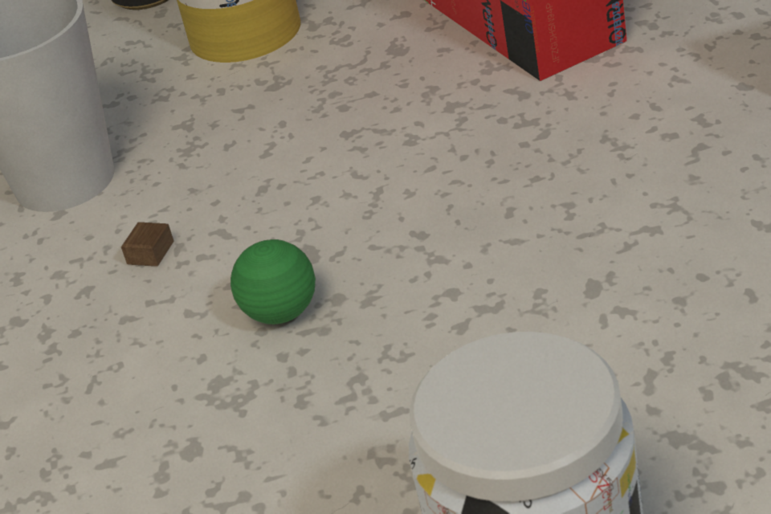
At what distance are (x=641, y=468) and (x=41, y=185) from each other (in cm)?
40.5

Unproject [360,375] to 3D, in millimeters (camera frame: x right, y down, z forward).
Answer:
(-12, 57, 760)

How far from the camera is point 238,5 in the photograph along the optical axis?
999 millimetres

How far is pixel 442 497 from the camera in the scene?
562mm

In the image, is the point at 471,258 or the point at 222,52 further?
the point at 222,52

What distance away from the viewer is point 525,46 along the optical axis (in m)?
0.937

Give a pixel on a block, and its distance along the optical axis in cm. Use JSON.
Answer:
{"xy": [147, 244], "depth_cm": 85.2}

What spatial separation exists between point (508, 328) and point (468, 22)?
29.1cm

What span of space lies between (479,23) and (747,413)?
0.370m

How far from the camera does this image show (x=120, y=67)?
1.045 m

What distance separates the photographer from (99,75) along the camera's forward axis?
3.414 ft

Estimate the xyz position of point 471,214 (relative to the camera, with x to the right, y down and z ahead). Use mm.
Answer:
(46, -23, 848)

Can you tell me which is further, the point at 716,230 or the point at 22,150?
the point at 22,150

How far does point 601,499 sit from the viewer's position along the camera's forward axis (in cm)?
55.6

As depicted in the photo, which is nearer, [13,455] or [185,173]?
[13,455]

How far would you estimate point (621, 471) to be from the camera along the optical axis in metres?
0.560

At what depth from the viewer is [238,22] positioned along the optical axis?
1006 millimetres

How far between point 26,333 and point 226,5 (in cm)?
27.4
